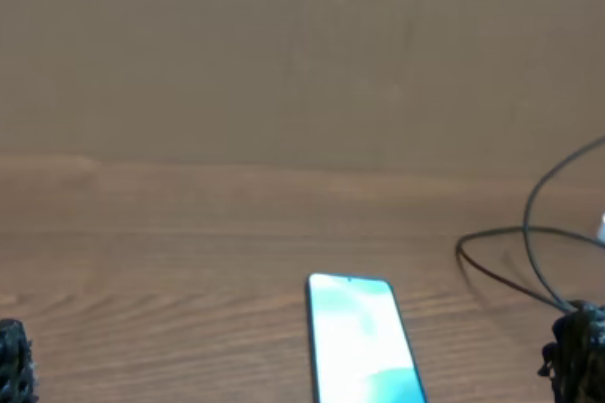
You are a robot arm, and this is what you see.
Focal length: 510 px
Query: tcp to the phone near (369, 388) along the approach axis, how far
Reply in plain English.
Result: 17.4 centimeters more.
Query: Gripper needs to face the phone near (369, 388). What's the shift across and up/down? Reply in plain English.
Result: It needs 6.2 centimeters right and 21.5 centimeters down.
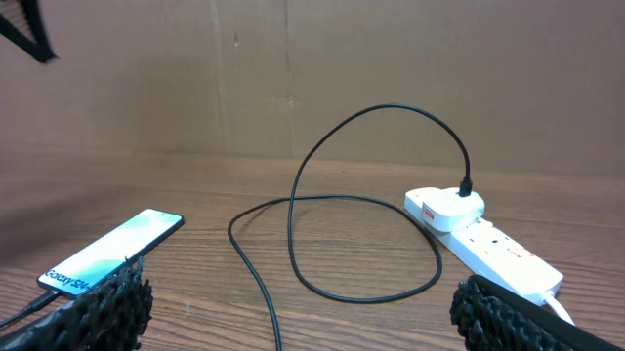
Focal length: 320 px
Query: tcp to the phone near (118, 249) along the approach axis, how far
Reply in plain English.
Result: 24.3 centimeters more.
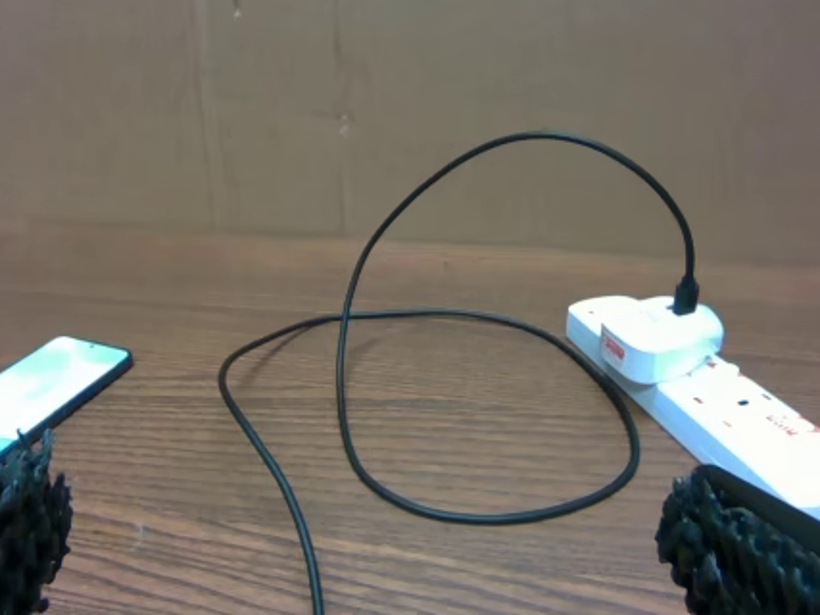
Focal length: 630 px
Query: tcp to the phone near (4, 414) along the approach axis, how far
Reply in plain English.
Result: 24.4 centimeters more.
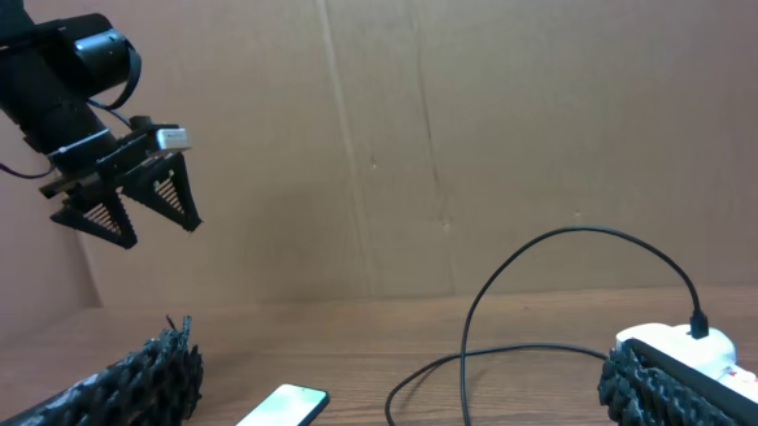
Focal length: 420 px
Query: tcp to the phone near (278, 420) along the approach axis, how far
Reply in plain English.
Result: 23.6 centimeters more.
